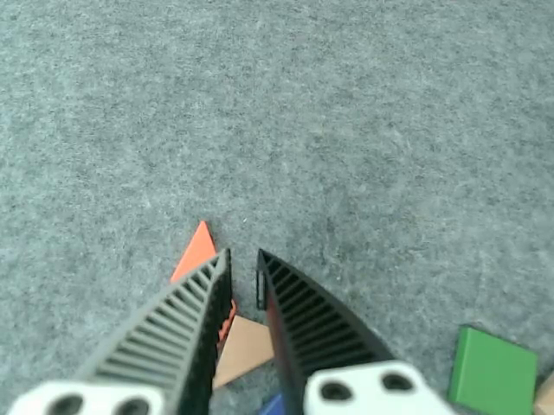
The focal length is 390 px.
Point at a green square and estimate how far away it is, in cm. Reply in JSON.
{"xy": [492, 376], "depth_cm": 18.2}
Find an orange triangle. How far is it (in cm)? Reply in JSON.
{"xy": [197, 251], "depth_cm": 19.0}
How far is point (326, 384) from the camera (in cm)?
7.2
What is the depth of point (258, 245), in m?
0.204
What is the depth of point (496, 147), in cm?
24.2
